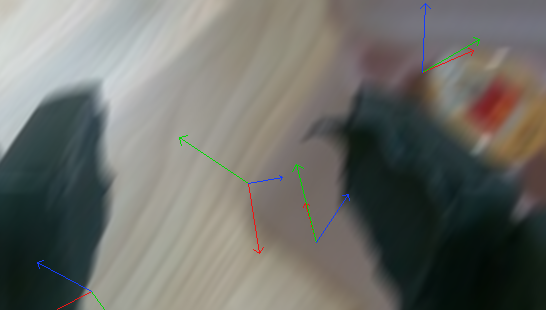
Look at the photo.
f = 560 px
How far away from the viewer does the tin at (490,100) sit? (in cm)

31.4 cm

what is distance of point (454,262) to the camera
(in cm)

8.6 cm

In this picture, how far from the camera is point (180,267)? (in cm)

25.1 cm

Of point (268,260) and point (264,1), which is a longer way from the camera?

Point (264,1)

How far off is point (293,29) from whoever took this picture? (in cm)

33.2 cm

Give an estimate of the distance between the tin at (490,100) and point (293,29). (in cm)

11.3 cm

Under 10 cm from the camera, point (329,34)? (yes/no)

No

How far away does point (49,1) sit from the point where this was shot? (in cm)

28.9 cm

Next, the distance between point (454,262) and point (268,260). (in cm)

18.5 cm

